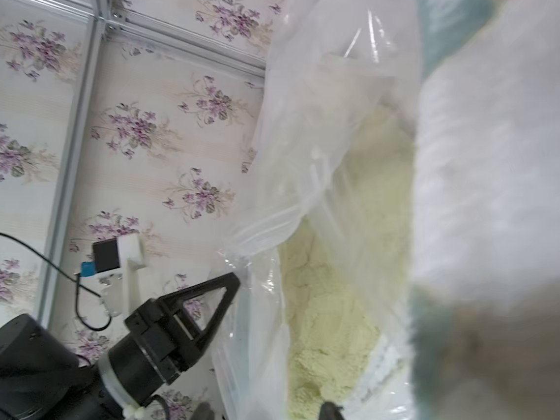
the spot at (240,111) camera range:
83.3 cm.
range the spot at (129,297) to the spot at (140,249):
4.6 cm.
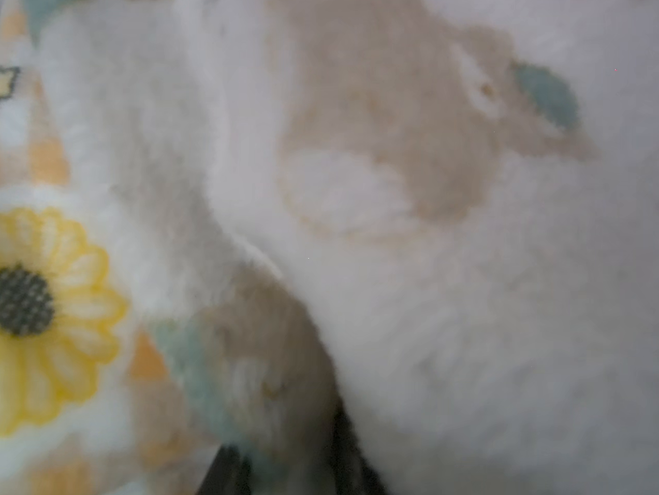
the spot at (381,466) camera range:
7.0 cm.
range the spot at (57,453) to the spot at (486,36):
13.6 cm.
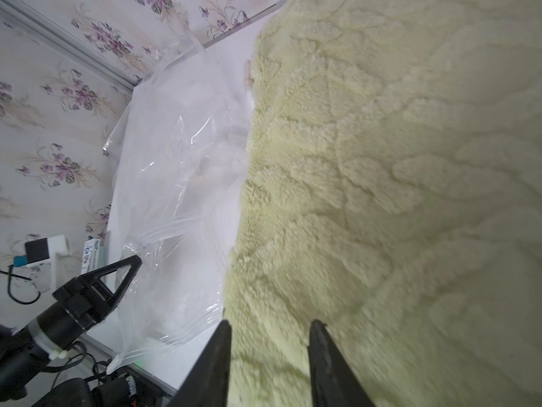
the spot at (475,189) camera range:
13.2 cm.
range the spot at (518,98) to the spot at (182,95):
59.4 cm.
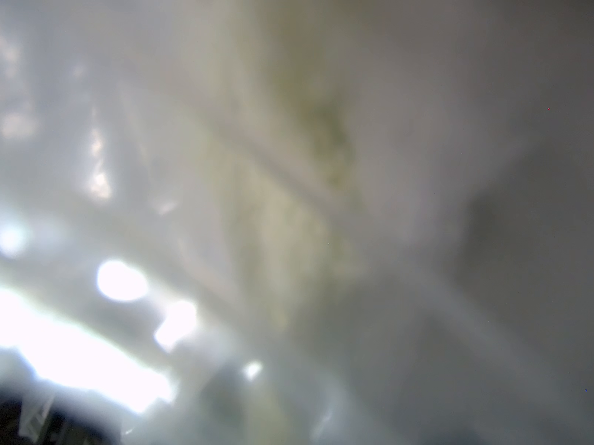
the spot at (225,347) camera range:
13.3 cm.
range the spot at (495,426) to the spot at (179,424):
8.9 cm.
